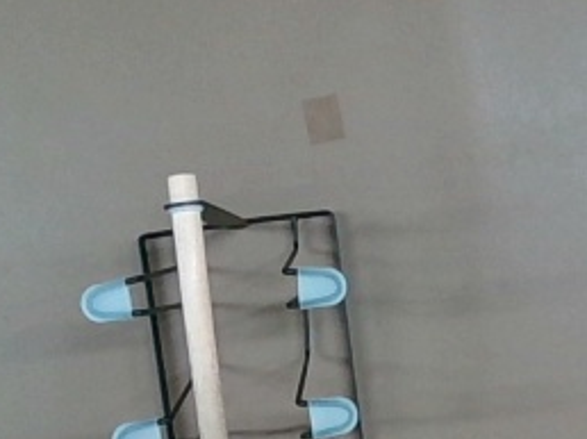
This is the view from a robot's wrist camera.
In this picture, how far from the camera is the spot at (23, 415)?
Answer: 607 millimeters.
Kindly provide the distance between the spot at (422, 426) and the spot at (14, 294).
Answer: 289 millimeters.
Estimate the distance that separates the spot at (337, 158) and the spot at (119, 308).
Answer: 205 millimeters.
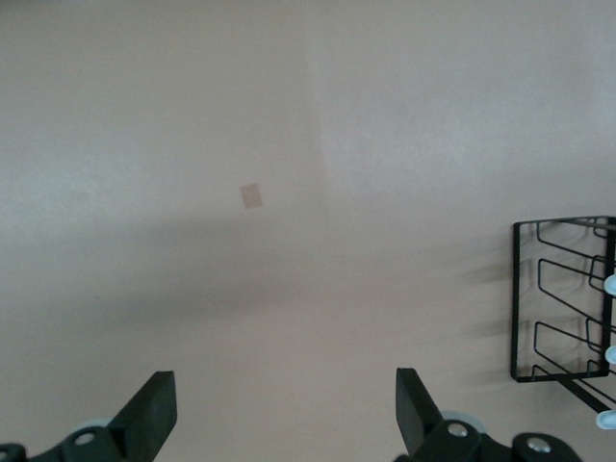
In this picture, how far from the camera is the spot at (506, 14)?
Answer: 460 millimeters.
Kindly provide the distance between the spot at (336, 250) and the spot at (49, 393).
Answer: 454 millimeters.
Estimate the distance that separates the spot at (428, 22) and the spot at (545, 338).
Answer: 451 millimeters.
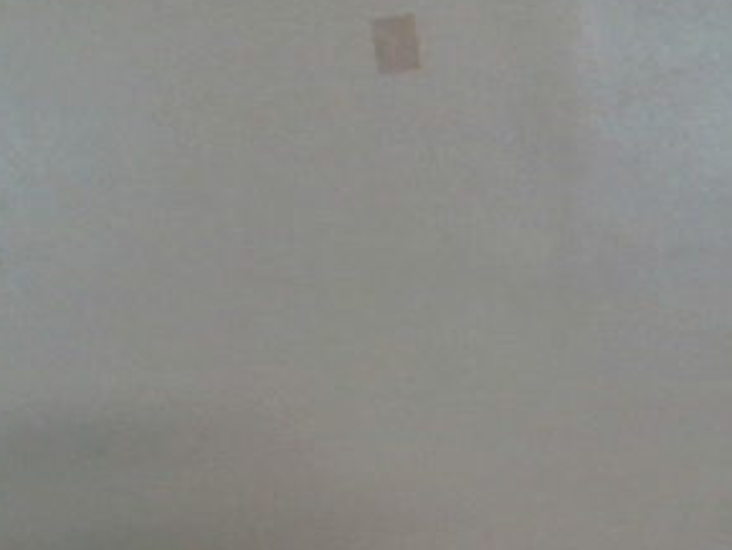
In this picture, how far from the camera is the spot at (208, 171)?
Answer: 550 millimeters.
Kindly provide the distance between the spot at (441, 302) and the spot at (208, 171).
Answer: 147 millimeters.
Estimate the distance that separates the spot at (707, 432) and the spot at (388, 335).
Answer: 187 millimeters.
